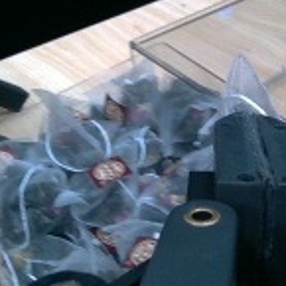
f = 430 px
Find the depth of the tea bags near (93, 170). Somewhere near 0.233 m.
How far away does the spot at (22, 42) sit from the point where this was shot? Estimated at 1.197 m.
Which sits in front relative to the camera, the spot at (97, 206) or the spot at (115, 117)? That's the spot at (97, 206).
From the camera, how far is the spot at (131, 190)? 0.227 m or so.
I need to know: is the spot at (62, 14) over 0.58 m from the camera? Yes
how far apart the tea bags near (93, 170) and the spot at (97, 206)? Approximately 0.020 m.
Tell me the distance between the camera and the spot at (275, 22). That's 0.386 m.
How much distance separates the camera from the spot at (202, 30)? 0.329 m.
